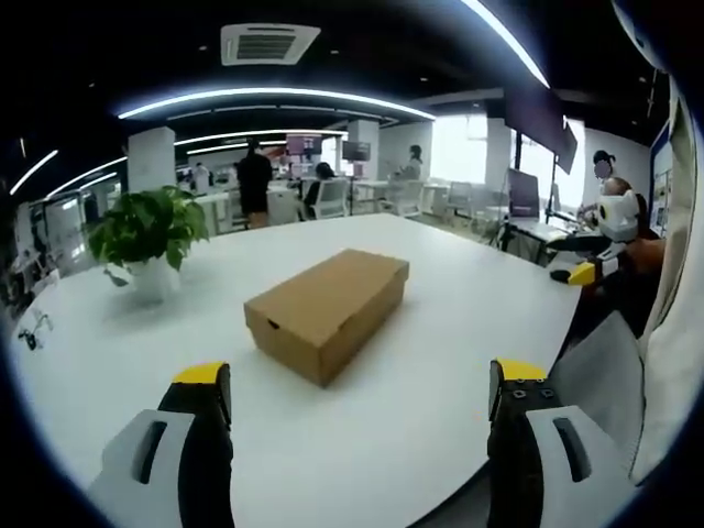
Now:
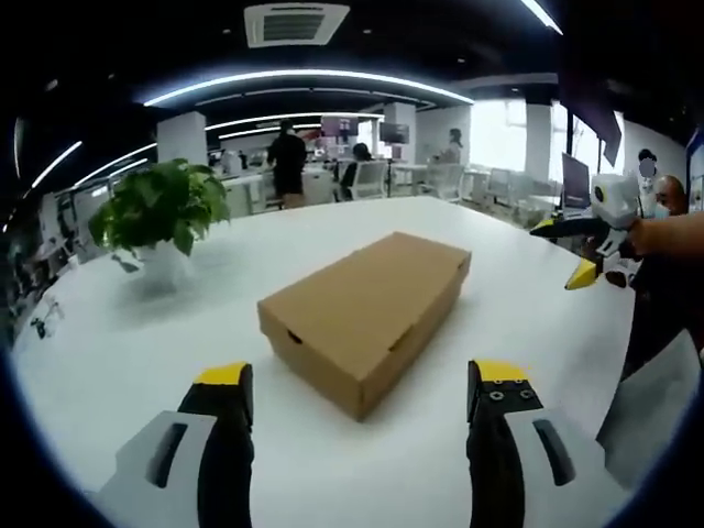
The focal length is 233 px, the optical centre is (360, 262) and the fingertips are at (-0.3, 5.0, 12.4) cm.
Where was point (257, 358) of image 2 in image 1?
[236, 355]
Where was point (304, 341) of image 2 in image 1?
[280, 326]
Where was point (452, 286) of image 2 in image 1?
[391, 288]
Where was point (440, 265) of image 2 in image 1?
[380, 273]
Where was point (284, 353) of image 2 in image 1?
[262, 343]
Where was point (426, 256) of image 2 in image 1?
[370, 267]
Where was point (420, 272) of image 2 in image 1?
[364, 278]
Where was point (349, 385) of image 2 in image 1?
[311, 353]
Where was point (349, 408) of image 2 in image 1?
[313, 376]
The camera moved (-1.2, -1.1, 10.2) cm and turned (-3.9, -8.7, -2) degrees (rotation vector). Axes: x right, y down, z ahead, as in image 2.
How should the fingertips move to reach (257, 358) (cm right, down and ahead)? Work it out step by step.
Same point in image 1: (236, 355)
Lens distortion: too large to triangulate
Depth by eye ≈ 27.9 cm
Right of the camera ≈ -14.2 cm
Down from the camera ≈ 13.2 cm
From the fingertips = (right, down, depth) − fingertips = (-14.2, 13.2, 27.9) − (-0.3, 5.0, 12.4) = (-13.9, 8.2, 15.5) cm
Would closing now pinch that exact spot? no
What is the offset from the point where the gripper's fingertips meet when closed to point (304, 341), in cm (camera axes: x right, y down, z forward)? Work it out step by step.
Same point in image 1: (280, 326)
Lens distortion: small
With the camera's turn undone = (280, 326) rotated by (3.9, 8.7, 2) degrees = (317, 305)
Shift in y = 305 − 341 = -36 px
Pixels from centre = 305 − 262 = 43 px
Depth = (focal length × move down − pixels from centre × move ahead) / shift = (233 × (-1.1) − 43 × 10.2) / (-36) = (-256.3 − 438.6) / (-36) = -694.9 / (-36) = 19.3 cm
Right of the camera ≈ -5.0 cm
Down from the camera ≈ 7.0 cm
From the fingertips = (right, down, depth) − fingertips = (-5.0, 7.0, 19.3) − (-0.3, 5.0, 12.4) = (-4.7, 2.0, 6.9) cm
Would closing now pinch that exact spot? no
